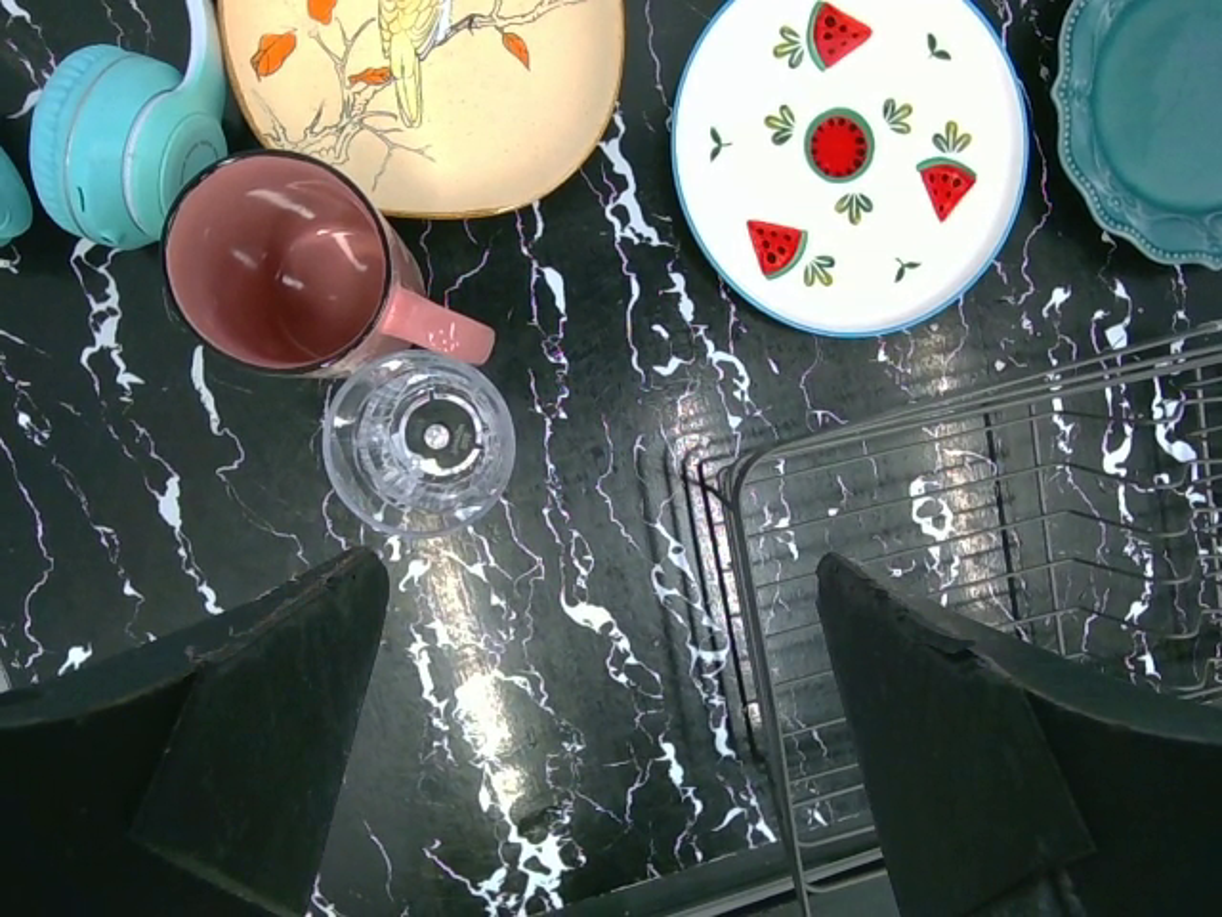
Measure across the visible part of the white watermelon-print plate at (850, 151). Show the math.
Real size ≈ 20.2 cm
Edge pixels: (674, 168), (1026, 168)
Size in the image = 1026 - 674 = 352 px
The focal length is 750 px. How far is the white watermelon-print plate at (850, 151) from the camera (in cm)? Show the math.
Distance = focal length × real size / size in the image = 750 × 20.2 / 352 = 43.0 cm
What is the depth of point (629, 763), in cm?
45.0
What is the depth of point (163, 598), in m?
0.408
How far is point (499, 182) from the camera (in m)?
0.386
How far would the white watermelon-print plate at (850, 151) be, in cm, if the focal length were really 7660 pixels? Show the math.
Distance = focal length × real size / size in the image = 7660 × 20.2 / 352 = 439.6 cm
